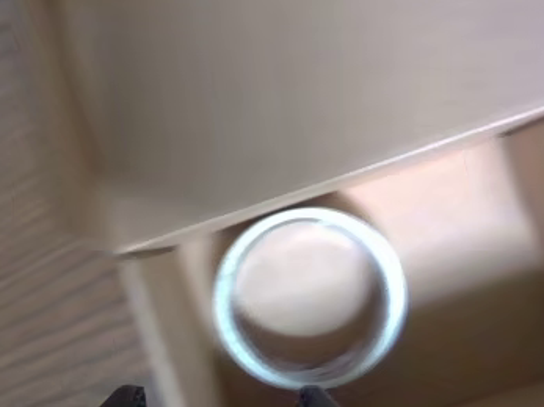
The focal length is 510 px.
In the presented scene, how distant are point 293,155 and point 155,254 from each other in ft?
0.280

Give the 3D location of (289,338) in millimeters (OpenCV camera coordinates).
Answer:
(9, 73, 273)

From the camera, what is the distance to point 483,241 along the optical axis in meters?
0.278

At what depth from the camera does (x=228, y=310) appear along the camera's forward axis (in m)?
0.252

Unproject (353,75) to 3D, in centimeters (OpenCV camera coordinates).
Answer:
(2.8, -4.5, 18.9)

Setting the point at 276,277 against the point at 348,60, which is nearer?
the point at 348,60

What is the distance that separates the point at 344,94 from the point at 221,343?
15.2cm

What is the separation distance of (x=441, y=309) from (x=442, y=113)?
0.130 m

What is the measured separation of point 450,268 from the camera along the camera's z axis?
0.910 feet

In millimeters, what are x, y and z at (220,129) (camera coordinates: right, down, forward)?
(-19, -27, 187)

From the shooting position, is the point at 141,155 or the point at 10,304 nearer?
the point at 141,155

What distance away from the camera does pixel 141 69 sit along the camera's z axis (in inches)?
7.70

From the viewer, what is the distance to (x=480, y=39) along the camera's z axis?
0.621 feet

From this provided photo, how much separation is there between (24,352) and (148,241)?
0.152 metres

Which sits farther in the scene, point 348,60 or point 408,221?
point 408,221

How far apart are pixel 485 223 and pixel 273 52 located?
15.4 centimetres

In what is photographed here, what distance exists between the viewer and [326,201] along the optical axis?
0.277m

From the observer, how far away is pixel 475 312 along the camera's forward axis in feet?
0.907

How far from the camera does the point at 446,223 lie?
278mm

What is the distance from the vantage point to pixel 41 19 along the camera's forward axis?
7.32 inches

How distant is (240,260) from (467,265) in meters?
0.119
